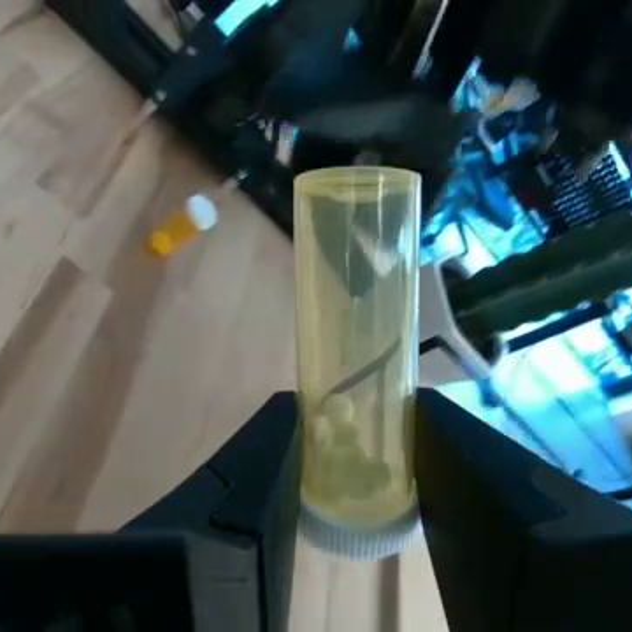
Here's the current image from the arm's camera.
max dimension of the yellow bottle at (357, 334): 7 cm.
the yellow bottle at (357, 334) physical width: 2 cm.
